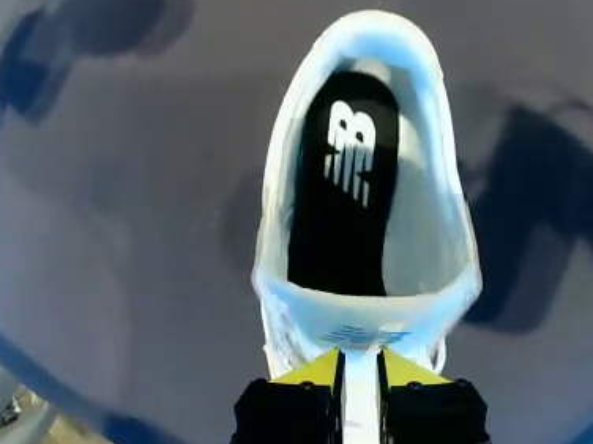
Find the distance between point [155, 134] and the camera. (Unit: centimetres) About 24.3 cm.
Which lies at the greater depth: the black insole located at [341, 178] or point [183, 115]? Point [183, 115].
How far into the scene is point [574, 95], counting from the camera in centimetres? About 19.8 cm.
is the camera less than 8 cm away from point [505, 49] Nope.
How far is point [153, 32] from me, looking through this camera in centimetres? About 23.6 cm.
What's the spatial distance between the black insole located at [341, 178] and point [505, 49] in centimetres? About 18.2 cm.
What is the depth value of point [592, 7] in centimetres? About 18.1 cm.
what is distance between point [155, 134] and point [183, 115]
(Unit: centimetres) About 2.8 cm.
